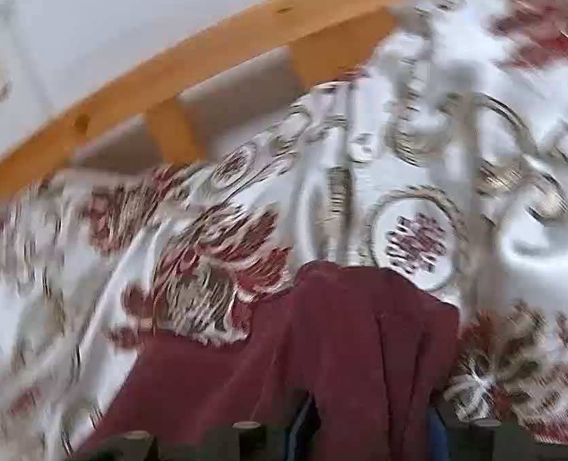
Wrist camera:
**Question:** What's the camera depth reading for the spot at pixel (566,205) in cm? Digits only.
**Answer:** 19.2

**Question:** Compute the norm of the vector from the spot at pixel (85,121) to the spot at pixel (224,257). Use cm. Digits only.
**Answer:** 37.0

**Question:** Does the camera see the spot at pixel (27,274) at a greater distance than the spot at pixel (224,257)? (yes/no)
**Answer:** yes

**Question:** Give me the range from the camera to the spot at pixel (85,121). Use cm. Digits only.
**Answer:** 60.5

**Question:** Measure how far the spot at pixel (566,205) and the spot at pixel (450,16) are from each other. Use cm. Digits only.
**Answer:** 22.6

